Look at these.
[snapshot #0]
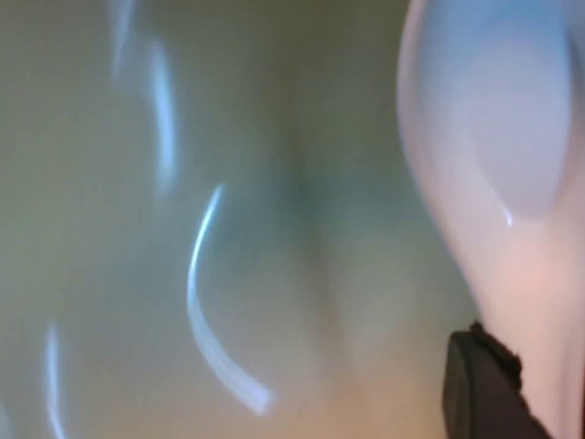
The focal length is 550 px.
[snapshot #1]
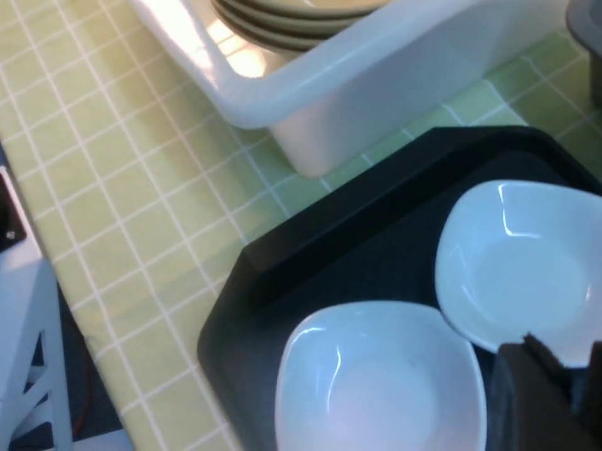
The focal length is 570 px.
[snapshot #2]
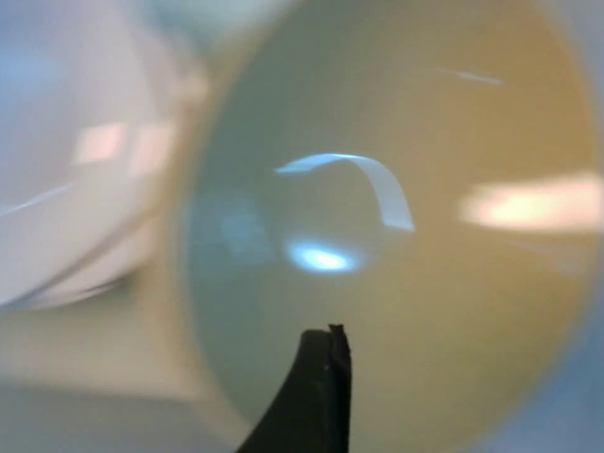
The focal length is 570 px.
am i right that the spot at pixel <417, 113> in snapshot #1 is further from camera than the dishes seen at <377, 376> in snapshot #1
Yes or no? Yes.
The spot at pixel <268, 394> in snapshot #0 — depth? About 0.223 metres.
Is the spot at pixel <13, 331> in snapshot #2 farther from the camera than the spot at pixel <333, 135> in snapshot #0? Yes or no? Yes.
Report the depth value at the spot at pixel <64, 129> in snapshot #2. About 0.249 metres.
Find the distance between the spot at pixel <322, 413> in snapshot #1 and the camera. About 0.366 metres.
